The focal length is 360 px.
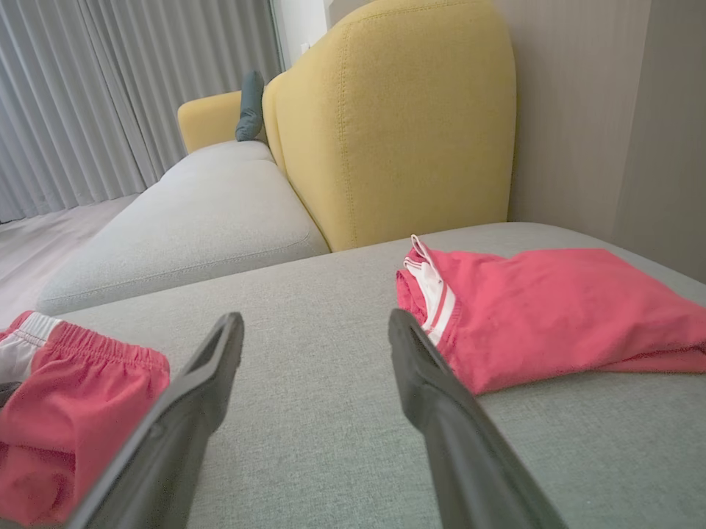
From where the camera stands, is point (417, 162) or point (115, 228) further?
point (115, 228)

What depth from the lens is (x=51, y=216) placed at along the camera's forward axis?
10.140 ft

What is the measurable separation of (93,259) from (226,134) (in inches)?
86.60

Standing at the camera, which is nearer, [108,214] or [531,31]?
[531,31]

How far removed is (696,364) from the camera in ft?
0.784

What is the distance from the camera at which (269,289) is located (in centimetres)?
39.4

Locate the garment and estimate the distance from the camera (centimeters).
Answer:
(53, 411), 15.3 centimeters

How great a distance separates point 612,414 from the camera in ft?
0.714

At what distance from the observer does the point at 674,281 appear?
0.359 m

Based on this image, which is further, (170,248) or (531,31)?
(170,248)

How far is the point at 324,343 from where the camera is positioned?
0.291 m

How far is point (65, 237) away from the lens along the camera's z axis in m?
2.292

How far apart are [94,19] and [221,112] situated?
1.598 m

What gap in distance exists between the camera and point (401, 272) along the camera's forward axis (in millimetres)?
360

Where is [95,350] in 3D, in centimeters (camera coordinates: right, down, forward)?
(-14.3, 4.7, 18.2)

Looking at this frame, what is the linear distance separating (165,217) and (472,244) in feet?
2.199

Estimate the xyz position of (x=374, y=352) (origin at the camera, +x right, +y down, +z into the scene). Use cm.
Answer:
(1.6, 6.7, 27.7)

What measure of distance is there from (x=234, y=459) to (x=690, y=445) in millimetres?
251

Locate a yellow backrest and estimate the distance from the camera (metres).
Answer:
(391, 110), 0.548 metres
